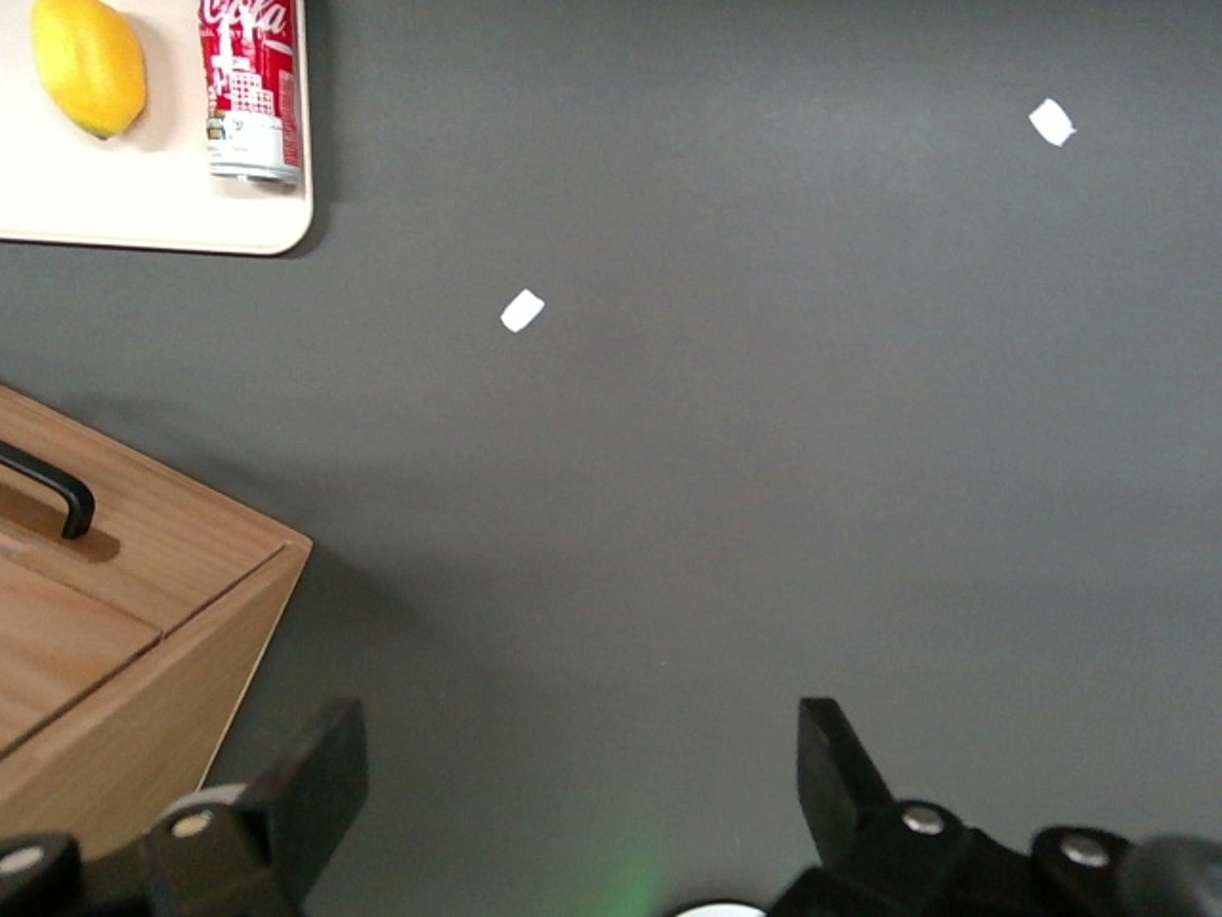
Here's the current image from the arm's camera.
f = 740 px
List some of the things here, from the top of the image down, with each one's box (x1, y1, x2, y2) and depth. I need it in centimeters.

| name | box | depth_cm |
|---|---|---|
| white tray | [0, 0, 313, 254] | 49.8 |
| yellow lemon | [31, 0, 147, 139] | 43.3 |
| red soda can | [199, 0, 302, 183] | 44.5 |
| wooden drawer cabinet | [0, 388, 309, 856] | 37.6 |

